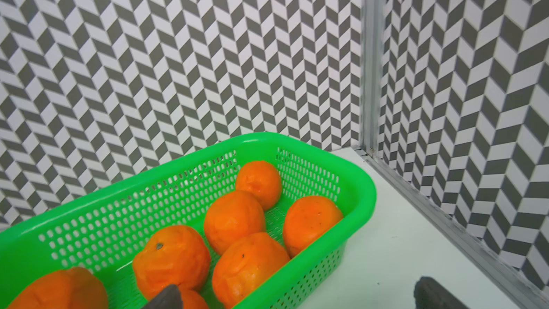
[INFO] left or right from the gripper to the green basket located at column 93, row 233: left
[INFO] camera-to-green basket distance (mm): 273
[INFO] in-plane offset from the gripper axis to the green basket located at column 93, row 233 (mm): 224 to the left / 109 down
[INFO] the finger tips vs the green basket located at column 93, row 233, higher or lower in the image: lower
